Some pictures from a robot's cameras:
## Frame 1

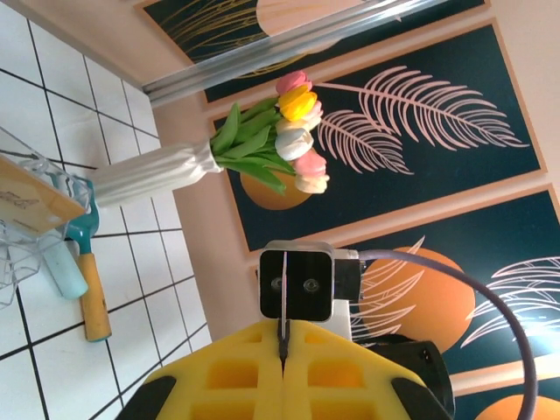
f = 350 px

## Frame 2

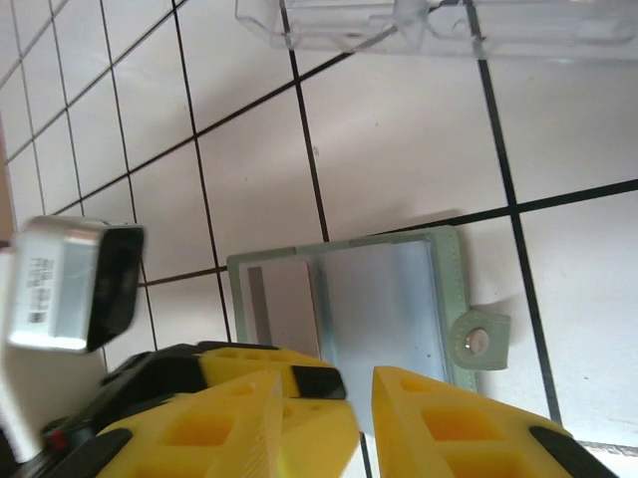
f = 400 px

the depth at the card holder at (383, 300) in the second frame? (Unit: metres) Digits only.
0.197
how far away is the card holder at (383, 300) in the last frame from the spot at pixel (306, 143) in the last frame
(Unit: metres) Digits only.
0.101
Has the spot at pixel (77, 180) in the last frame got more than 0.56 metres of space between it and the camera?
no
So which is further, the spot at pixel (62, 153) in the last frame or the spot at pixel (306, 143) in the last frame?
spot at pixel (62, 153) in the last frame
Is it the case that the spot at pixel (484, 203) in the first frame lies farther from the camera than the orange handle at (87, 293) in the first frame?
yes
